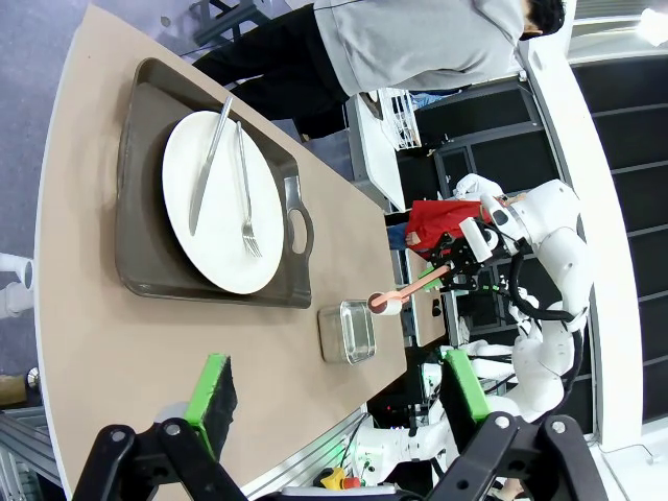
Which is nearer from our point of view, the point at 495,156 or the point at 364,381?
the point at 364,381

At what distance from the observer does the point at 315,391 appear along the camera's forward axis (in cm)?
65.6

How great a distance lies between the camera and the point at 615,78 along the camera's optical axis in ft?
11.679

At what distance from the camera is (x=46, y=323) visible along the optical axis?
25.0cm

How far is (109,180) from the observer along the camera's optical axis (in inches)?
13.33

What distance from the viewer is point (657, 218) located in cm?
328.4

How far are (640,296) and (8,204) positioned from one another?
5218 millimetres

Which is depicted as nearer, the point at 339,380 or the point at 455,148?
the point at 339,380

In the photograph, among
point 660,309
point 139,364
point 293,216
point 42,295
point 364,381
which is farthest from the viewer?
point 660,309

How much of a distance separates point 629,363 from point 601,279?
106.4 centimetres

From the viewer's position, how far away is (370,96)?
153.3 cm

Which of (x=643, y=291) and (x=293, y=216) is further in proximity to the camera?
(x=643, y=291)

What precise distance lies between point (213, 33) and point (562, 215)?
198.8 centimetres

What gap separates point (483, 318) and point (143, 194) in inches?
177.43

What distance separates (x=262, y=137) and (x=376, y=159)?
0.961 meters

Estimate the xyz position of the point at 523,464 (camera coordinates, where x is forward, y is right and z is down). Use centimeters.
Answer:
(8.9, 5.5, 6.1)

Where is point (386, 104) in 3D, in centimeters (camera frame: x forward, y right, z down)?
(178.7, 26.8, -75.7)

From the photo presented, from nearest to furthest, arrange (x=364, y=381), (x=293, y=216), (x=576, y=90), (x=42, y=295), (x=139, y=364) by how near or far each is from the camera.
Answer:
(x=42, y=295), (x=139, y=364), (x=293, y=216), (x=364, y=381), (x=576, y=90)

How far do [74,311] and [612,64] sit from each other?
5.753m

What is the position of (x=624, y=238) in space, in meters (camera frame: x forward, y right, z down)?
(3.476, 3.372, -0.204)

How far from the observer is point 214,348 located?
447 millimetres

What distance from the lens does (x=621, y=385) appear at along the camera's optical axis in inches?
128.23

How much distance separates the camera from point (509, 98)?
444.8 cm
